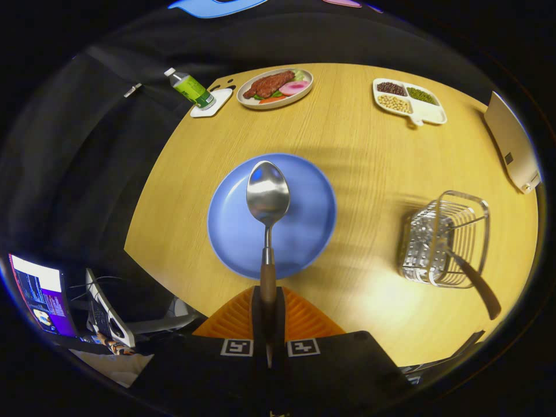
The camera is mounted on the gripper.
<question>Which is nearer to us in this shot, the food dish near 274,87 or the spot at pixel 322,354?</question>
<answer>the spot at pixel 322,354</answer>
<question>Where along the depth axis is the plate near 300,231, counting from the camera?</question>
<answer>about 10.2 inches</answer>
<question>How far away does the bottle near 190,88 sit from the point where this was shot?</question>
<answer>about 14.8 inches</answer>
<question>Find the distance between the spot at pixel 373,277 and the camera.</question>
<answer>about 8.2 inches</answer>
<question>Estimate the camera's range to the spot at pixel 309,282.</question>
<answer>about 9.3 inches</answer>
<question>Ranking the spot at pixel 290,260 and the spot at pixel 129,134 by distance from the camera, which comes out farther?</question>
<answer>the spot at pixel 129,134</answer>
